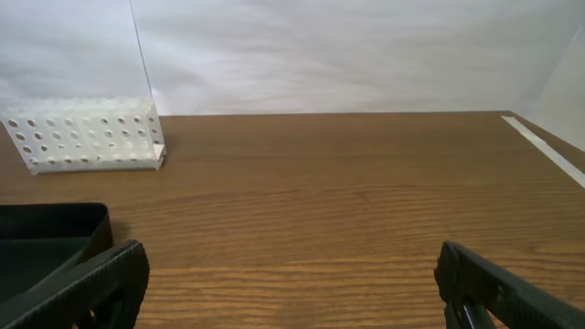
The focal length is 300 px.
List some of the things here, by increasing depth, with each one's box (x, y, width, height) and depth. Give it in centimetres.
black plastic bin: [0, 203, 112, 103], 31.4 cm
white perforated basket: [2, 97, 163, 78], 40.6 cm

